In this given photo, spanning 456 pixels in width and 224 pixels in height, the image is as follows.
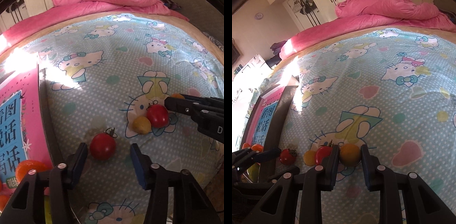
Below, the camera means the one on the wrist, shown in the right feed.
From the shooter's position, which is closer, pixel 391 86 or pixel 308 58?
pixel 391 86

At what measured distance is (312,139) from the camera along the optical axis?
165 millimetres

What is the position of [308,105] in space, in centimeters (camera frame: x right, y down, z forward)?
(-7.5, -1.5, 21.6)

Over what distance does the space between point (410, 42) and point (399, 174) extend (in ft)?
1.17

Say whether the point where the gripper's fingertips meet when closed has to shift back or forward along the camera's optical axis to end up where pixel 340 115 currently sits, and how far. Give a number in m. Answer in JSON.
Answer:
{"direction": "forward", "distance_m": 0.044}

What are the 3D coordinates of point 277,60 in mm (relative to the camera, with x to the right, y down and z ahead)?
(-1081, -848, 1333)

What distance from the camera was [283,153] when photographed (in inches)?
5.84

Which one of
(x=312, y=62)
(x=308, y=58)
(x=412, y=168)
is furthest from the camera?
(x=308, y=58)

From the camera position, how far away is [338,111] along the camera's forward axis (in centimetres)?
17.6

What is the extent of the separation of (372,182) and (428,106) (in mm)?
129

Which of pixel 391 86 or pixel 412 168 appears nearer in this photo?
pixel 412 168

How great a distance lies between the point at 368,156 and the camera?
0.09 m

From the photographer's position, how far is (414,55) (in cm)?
18.9

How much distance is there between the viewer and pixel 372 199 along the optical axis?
0.269 feet

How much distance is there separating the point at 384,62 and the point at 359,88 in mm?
97

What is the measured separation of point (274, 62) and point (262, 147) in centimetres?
175.2

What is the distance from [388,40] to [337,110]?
0.31 m

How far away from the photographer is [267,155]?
13.6cm

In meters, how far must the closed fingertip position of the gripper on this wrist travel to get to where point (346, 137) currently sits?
0.02

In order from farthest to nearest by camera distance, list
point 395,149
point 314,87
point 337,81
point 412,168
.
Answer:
1. point 314,87
2. point 337,81
3. point 395,149
4. point 412,168

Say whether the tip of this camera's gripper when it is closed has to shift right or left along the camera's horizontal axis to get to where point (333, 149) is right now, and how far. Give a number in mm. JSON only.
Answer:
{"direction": "left", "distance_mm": 20}

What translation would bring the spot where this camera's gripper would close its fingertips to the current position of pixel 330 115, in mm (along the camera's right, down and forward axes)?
(-31, -41, 52)

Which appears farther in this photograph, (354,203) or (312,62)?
(312,62)

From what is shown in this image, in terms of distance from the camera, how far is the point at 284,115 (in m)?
0.23

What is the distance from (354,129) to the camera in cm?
14.7

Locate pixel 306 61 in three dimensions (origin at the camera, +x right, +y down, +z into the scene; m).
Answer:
(-0.166, -0.223, 0.405)

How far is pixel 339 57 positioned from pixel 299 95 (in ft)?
0.55
